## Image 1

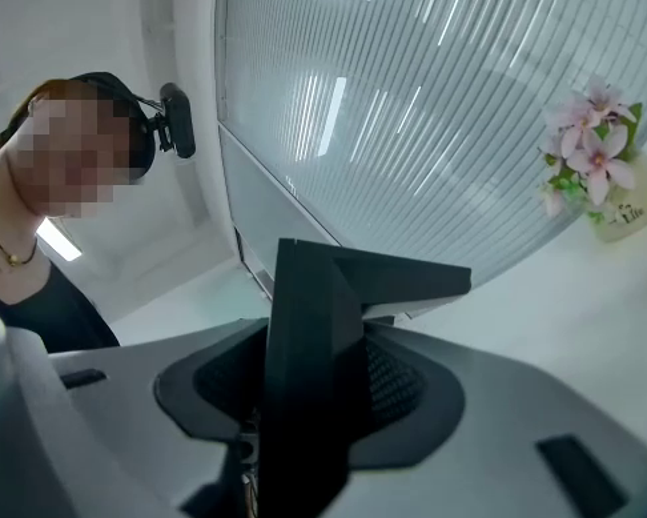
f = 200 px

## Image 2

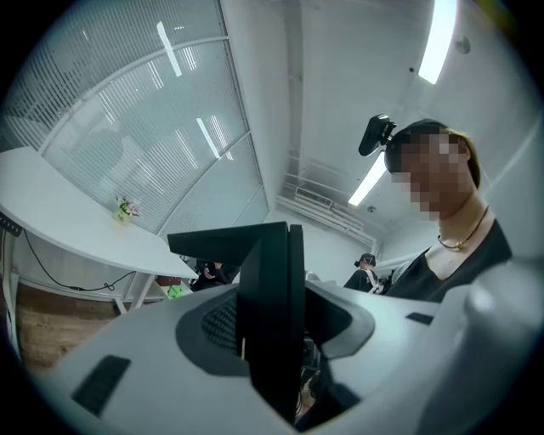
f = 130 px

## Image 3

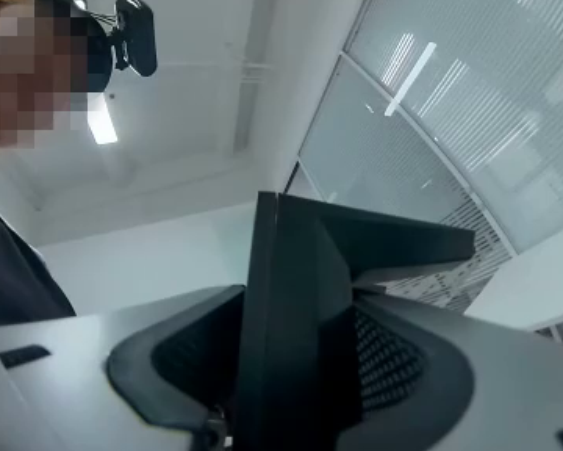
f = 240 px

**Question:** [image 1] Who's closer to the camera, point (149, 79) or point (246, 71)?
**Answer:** point (246, 71)

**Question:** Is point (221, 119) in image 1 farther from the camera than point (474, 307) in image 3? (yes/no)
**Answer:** yes

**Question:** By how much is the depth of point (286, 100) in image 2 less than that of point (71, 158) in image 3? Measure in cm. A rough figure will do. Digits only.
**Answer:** 43

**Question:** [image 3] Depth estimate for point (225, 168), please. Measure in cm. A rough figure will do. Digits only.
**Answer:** 323

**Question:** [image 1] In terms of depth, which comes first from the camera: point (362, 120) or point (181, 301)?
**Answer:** point (362, 120)

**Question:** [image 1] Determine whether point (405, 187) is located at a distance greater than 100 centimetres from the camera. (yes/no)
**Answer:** no

